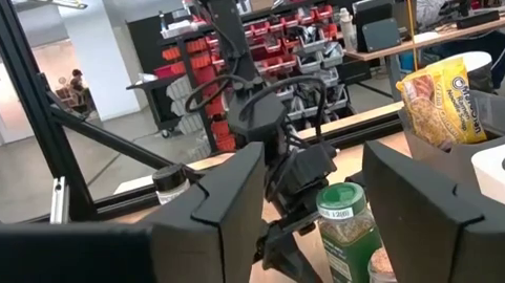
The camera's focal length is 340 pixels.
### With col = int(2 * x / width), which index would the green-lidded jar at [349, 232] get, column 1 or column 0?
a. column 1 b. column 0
a.

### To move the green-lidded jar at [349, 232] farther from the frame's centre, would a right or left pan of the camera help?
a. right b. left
b.

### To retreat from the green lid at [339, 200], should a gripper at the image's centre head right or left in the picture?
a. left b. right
a.

